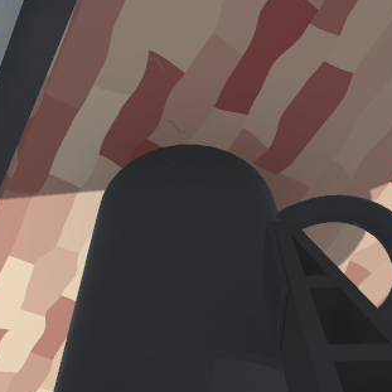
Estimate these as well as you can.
lens-to-spot at (x=95, y=5) distance: 15.2 centimeters
lens-to-mug at pixel (x=193, y=305) distance: 10.7 centimeters
lens-to-spot at (x=354, y=108) distance: 17.5 centimeters
lens-to-spot at (x=359, y=240) distance: 20.8 centimeters
lens-to-spot at (x=89, y=98) distance: 16.8 centimeters
lens-to-spot at (x=120, y=210) distance: 15.4 centimeters
the spot at (x=246, y=110) depth from viewpoint: 17.3 centimeters
